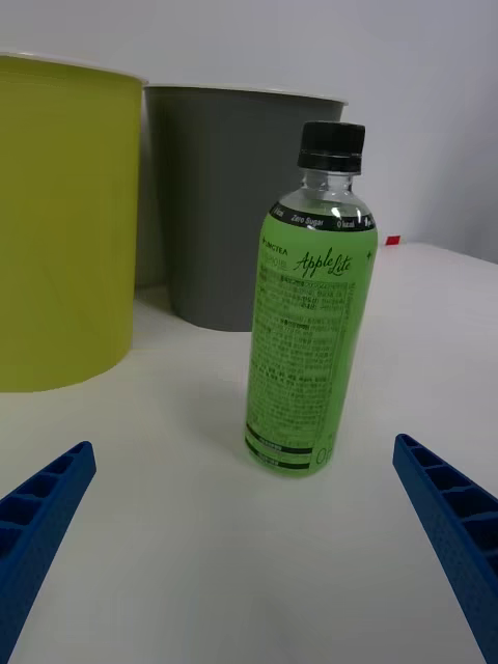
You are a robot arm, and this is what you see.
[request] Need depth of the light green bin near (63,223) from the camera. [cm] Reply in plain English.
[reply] The range from the camera to the light green bin near (63,223) is 27.6 cm.
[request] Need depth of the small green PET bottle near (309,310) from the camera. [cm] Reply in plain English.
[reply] The range from the camera to the small green PET bottle near (309,310) is 20.9 cm.
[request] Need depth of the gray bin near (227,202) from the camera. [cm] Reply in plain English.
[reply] The range from the camera to the gray bin near (227,202) is 37.5 cm.
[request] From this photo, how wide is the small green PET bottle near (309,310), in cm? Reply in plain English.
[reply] The physical width of the small green PET bottle near (309,310) comes out to 6.0 cm.
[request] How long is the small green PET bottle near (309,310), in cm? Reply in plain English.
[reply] Based on the photo, the length of the small green PET bottle near (309,310) is estimated at 20.1 cm.
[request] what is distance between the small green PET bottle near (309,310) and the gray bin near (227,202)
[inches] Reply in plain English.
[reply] The direct distance between the small green PET bottle near (309,310) and the gray bin near (227,202) works out to 8.1 in.
